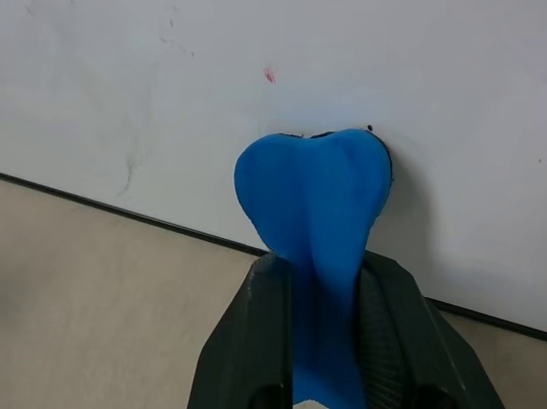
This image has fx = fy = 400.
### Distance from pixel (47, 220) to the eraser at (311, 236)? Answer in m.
0.124

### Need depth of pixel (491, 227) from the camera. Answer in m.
0.101

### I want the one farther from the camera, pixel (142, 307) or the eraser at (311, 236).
pixel (142, 307)

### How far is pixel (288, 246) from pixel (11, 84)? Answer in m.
0.105

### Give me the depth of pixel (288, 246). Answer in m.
0.088

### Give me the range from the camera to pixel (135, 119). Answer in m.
0.119

